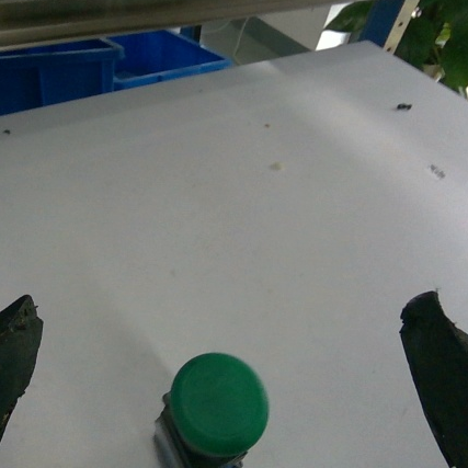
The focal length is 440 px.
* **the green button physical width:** 3.6 cm.
